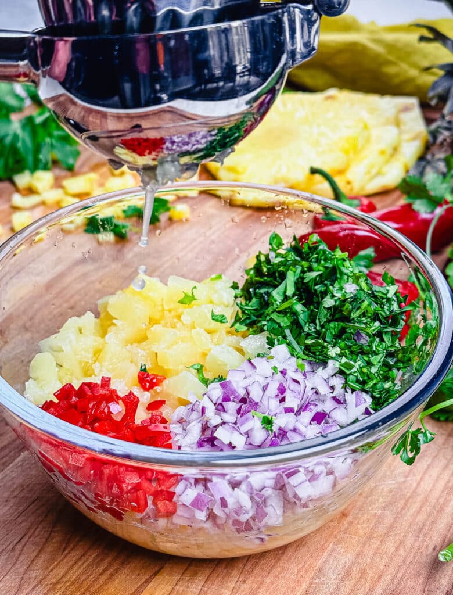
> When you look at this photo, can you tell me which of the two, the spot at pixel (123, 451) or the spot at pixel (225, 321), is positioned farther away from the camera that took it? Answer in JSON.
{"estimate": "spot at pixel (225, 321)"}
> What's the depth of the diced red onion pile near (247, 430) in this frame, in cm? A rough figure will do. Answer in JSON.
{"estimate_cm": 45}
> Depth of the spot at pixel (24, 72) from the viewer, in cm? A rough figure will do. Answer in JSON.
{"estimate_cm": 44}
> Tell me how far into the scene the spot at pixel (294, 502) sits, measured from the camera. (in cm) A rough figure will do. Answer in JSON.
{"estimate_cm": 44}
